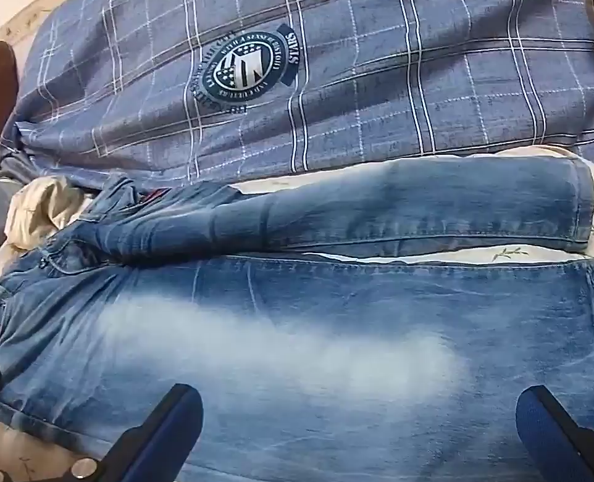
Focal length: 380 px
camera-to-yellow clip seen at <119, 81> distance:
Not visible.
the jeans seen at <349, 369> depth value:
18.4 cm.
